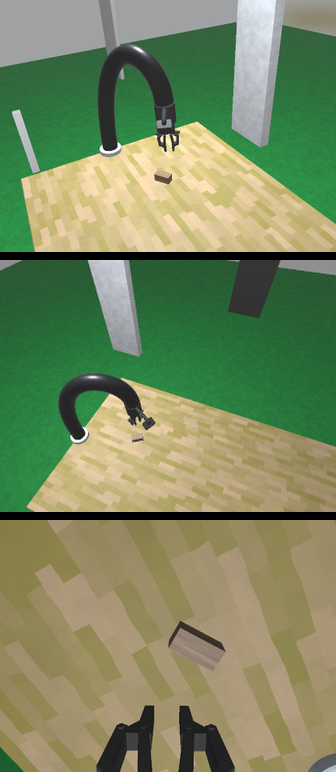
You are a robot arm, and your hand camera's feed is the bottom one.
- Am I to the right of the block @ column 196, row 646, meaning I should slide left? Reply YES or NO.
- NO
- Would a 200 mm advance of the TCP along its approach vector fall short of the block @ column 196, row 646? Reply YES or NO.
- NO
